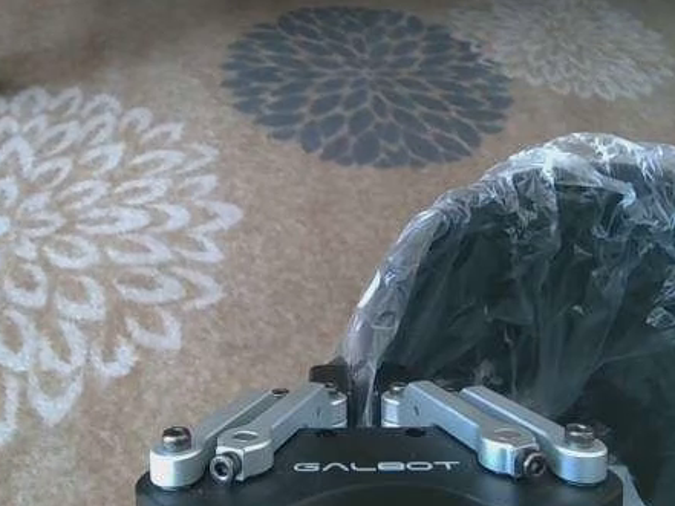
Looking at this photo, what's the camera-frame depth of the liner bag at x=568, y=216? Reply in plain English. About 9 in.
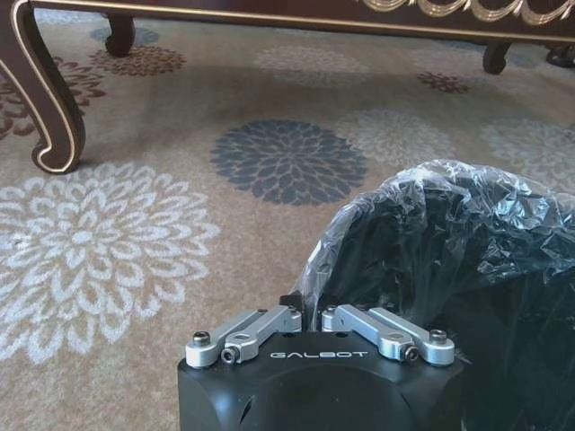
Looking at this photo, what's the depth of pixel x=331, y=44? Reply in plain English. About 63 in.
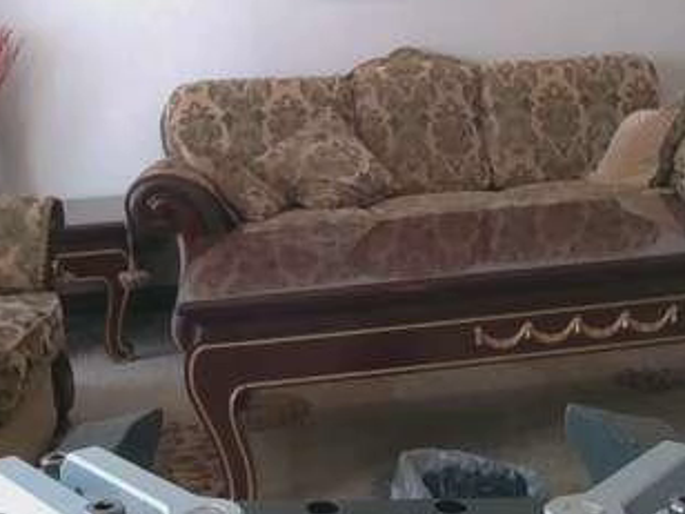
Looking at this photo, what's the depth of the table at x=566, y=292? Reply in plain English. About 75 in.
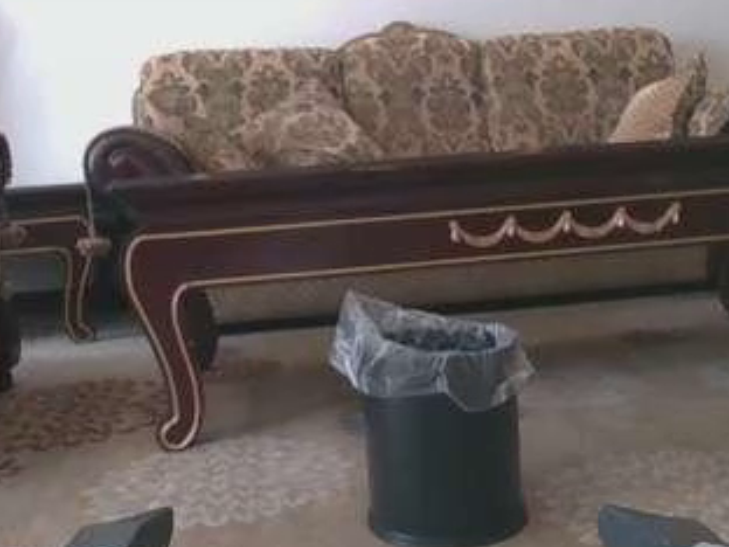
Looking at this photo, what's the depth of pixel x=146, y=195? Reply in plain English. About 65 in.
